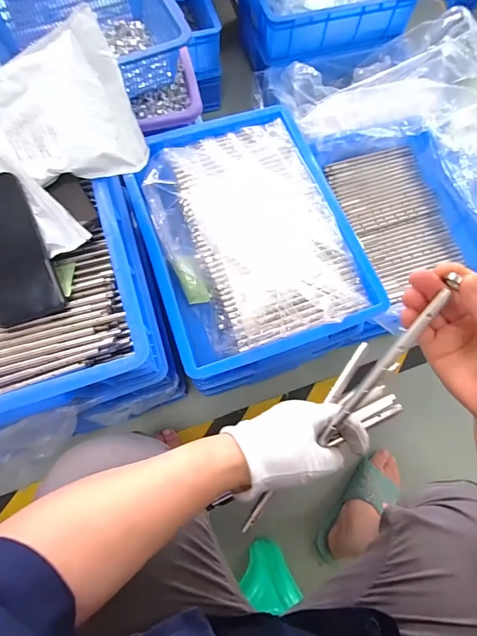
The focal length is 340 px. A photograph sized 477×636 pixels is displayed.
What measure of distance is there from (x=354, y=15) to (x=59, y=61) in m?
0.817

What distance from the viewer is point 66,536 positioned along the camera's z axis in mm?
224

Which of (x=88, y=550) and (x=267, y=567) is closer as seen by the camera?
(x=88, y=550)

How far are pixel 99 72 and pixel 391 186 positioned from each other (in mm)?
599

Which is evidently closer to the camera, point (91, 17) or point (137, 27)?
point (91, 17)

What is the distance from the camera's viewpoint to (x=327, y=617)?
1.080ft

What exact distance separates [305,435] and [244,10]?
114.8cm

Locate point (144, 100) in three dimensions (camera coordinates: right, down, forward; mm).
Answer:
(-175, -404, 631)

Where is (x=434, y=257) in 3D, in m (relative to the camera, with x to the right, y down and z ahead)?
(0.399, -0.124, 0.695)

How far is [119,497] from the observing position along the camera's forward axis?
0.772ft

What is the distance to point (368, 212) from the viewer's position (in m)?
0.721

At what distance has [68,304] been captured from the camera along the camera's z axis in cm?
39.8

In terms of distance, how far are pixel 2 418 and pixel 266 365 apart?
367mm

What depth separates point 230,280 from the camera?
474mm

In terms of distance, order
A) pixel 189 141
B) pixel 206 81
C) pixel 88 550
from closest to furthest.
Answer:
pixel 88 550 < pixel 189 141 < pixel 206 81

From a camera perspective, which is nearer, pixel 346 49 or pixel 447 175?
pixel 447 175

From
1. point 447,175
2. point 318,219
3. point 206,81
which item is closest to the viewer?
point 318,219

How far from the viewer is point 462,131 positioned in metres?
0.674

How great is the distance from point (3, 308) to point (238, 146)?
1.394 ft

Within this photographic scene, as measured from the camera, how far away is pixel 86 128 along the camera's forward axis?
0.394 metres

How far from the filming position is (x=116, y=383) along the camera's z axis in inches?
16.46

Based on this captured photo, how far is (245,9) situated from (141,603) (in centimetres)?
125.1

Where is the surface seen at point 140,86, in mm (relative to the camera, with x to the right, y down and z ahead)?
(-179, -423, 623)
